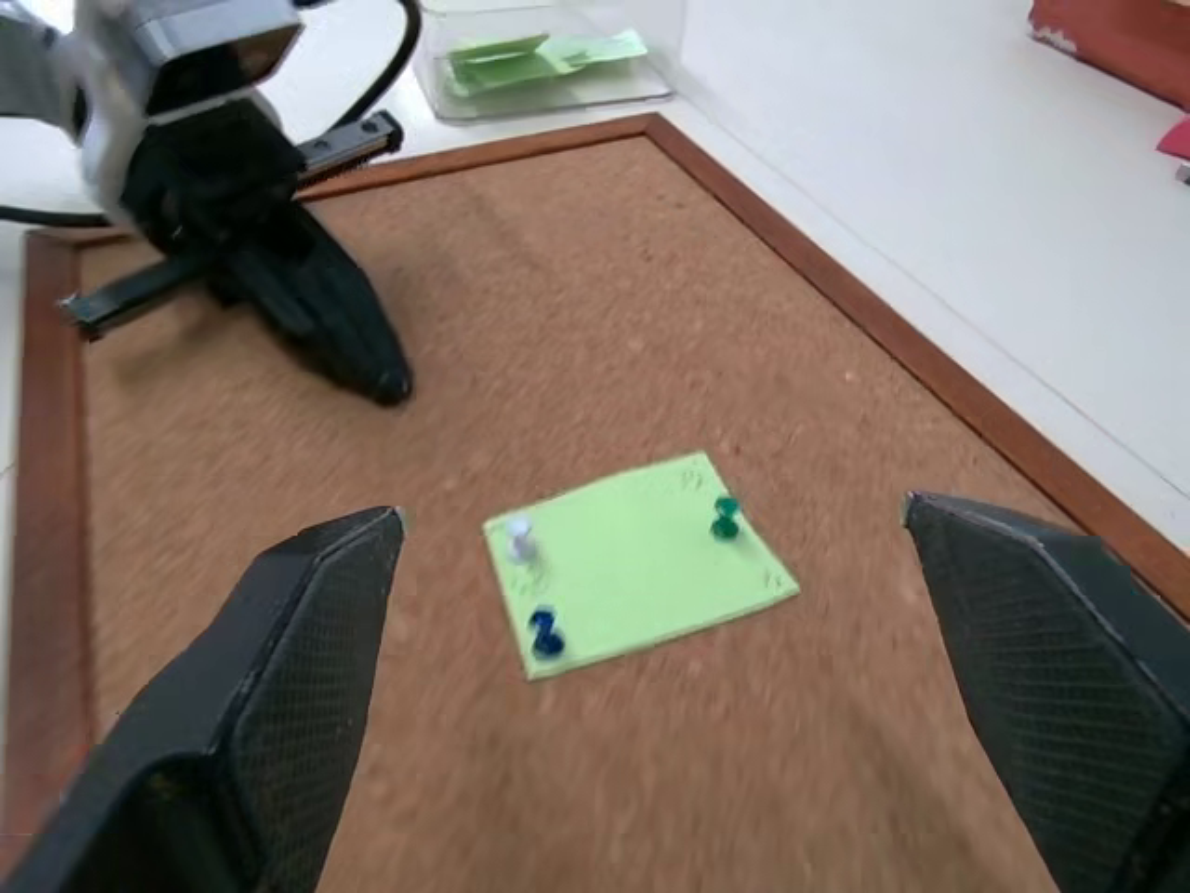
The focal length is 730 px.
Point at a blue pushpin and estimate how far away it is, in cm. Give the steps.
Location: (547, 646)
Opposite edges: (542, 608), (550, 658)
Apparent size = sqrt((550 - 542)**2 + (658 - 608)**2) = 51 px
Real size ~ 1.2 cm
Depth = focal length * real size / apparent size = 730 * 1.2 / 51 = 17.2 cm
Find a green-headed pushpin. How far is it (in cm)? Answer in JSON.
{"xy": [726, 529], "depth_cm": 20.5}
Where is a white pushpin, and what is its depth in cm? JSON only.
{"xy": [523, 547], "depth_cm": 20.0}
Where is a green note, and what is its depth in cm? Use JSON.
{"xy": [634, 575], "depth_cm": 19.6}
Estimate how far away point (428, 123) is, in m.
0.391
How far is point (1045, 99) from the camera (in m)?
0.447
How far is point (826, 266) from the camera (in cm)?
29.2
